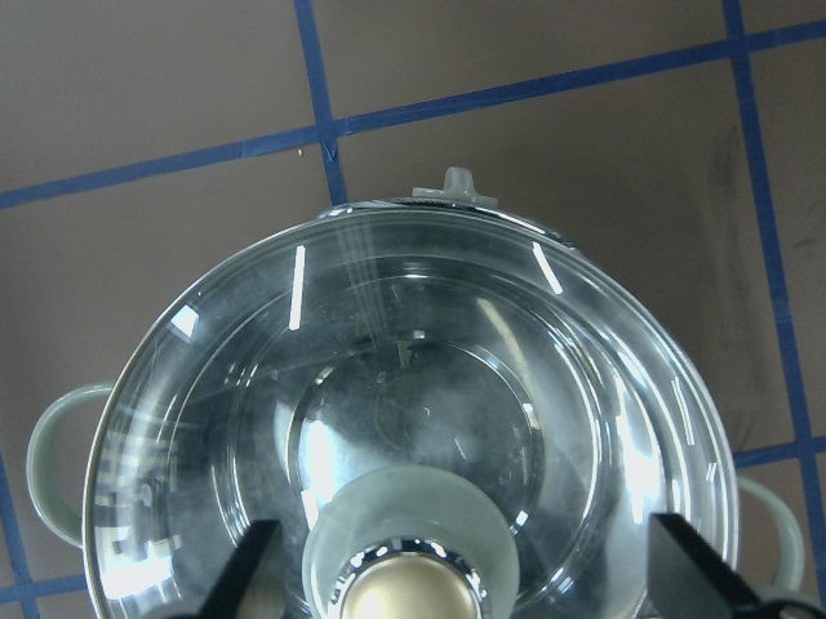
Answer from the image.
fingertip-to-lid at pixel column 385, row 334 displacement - left: 28 millimeters, up: 33 millimeters and forward: 142 millimeters
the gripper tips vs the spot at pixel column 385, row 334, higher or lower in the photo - lower
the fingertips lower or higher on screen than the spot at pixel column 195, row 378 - lower
